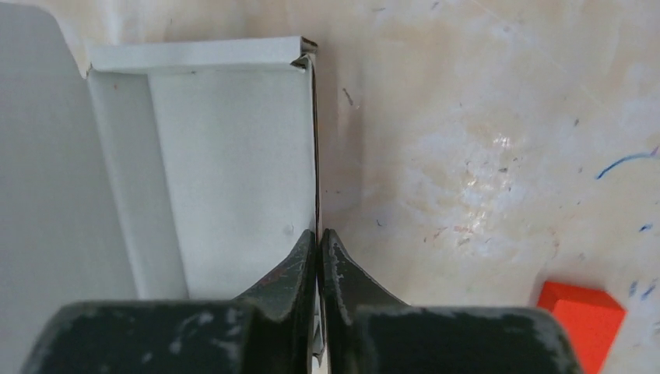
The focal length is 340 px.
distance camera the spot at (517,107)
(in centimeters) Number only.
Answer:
12.3
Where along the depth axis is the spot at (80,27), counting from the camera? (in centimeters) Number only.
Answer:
14.6
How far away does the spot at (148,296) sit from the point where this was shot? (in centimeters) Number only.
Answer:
15.6
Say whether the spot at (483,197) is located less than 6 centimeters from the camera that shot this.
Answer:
No.
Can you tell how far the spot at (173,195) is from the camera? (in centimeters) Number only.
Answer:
16.0
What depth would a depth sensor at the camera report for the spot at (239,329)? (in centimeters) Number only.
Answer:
3.2
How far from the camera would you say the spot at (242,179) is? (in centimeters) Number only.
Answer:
15.0
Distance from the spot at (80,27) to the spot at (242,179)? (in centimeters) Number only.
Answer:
9.7
